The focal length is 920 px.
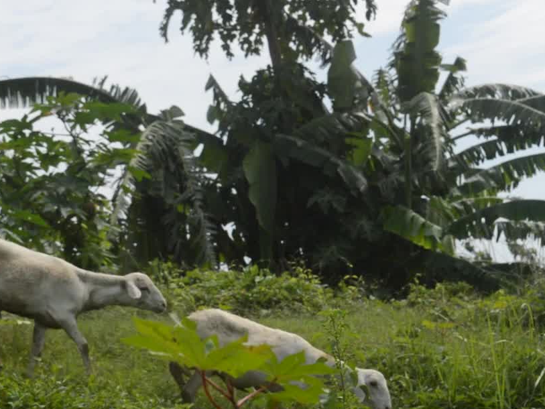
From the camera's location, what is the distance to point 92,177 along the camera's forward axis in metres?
9.64

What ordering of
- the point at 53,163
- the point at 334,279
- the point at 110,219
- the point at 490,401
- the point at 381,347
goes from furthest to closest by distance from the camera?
the point at 334,279, the point at 110,219, the point at 53,163, the point at 381,347, the point at 490,401

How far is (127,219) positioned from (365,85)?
5230 mm

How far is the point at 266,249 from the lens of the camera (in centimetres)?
1593

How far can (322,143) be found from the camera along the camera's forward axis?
1656 cm

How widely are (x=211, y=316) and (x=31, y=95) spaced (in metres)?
12.4

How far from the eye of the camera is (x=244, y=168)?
15.4 m

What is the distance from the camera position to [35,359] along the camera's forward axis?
21.0 feet

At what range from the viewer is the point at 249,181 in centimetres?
1536

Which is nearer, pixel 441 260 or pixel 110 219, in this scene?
pixel 110 219

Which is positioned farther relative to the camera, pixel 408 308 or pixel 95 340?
pixel 408 308

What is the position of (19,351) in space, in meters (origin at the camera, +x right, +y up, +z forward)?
(-2.05, -1.20, 7.33)

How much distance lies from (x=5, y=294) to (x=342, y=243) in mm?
10247

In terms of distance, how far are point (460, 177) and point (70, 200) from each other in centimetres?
1060

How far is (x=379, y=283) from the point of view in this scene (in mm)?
15871

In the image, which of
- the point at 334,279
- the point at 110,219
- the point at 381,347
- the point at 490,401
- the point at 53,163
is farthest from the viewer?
the point at 334,279

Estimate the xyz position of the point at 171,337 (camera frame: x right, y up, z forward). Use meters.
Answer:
(-0.19, -0.25, 1.72)

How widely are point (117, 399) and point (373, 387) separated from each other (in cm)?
171

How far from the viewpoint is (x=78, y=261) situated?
10.2 meters

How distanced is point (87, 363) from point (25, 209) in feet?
11.9

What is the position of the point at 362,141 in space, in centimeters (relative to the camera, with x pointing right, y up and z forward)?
(150, 105, 1554)

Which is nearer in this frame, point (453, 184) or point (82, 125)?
point (82, 125)

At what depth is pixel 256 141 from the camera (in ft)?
52.5
